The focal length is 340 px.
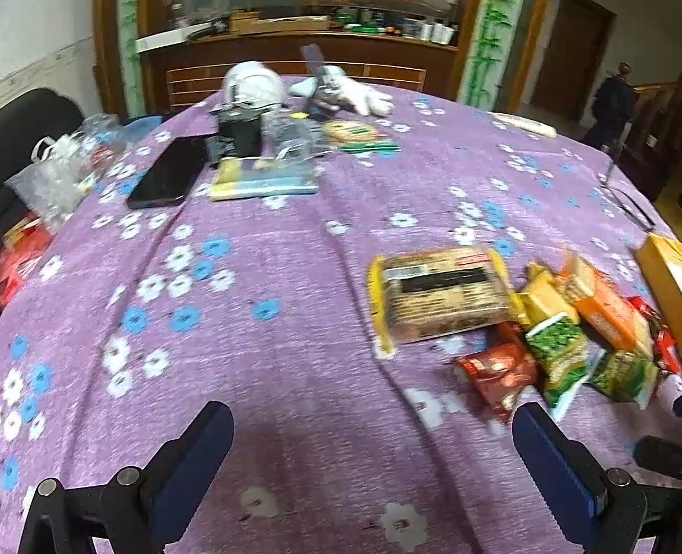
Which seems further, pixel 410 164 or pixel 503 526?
pixel 410 164

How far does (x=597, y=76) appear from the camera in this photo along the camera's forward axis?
3.044 metres

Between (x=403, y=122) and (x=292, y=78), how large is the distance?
0.285 m

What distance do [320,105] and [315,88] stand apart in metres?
0.071

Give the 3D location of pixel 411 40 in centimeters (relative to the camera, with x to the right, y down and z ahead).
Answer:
(21.9, -82.7, 94.3)

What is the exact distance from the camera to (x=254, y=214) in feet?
0.986

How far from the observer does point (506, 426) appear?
0.552 ft

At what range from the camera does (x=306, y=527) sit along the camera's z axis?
13.1cm

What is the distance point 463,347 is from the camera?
0.682 ft

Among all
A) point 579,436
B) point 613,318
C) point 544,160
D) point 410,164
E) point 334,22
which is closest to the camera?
point 579,436

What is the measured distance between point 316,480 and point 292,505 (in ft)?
0.063

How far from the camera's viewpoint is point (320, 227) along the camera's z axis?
29.0 centimetres

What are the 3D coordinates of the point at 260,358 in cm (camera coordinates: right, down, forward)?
(-5.0, 4.9, 19.9)

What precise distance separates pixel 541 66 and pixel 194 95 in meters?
4.528

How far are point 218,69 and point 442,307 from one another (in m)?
1.245

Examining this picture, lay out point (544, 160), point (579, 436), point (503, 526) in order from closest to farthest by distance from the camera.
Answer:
1. point (503, 526)
2. point (579, 436)
3. point (544, 160)

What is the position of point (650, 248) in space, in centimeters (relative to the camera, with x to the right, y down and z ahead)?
(37.3, -4.6, 28.2)

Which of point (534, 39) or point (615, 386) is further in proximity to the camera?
point (534, 39)

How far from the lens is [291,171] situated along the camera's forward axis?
34.5cm

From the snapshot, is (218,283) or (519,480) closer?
(519,480)

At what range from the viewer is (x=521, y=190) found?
38.2cm

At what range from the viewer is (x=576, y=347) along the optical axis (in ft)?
0.568

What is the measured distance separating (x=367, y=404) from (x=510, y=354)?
0.287ft
